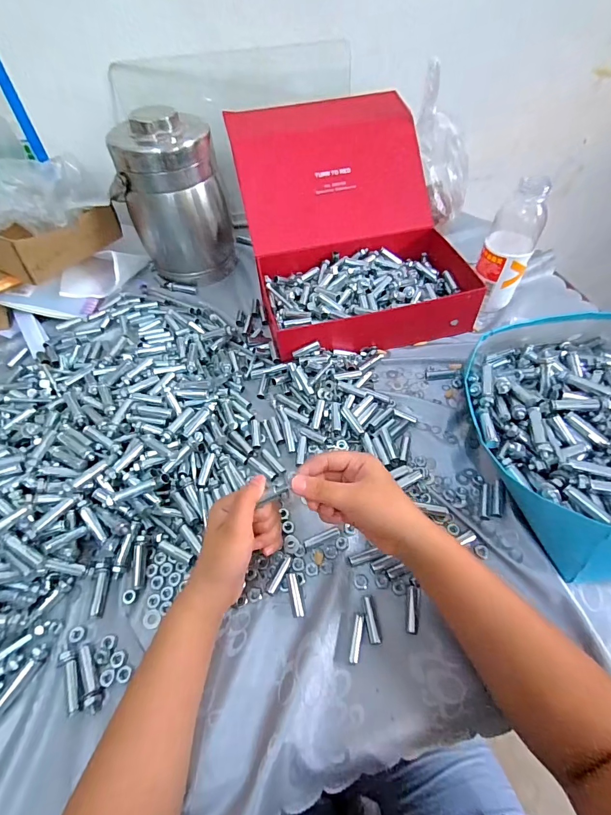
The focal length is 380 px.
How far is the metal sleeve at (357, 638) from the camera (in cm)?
34.3
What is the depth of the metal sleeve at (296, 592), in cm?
36.4
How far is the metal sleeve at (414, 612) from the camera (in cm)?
35.6
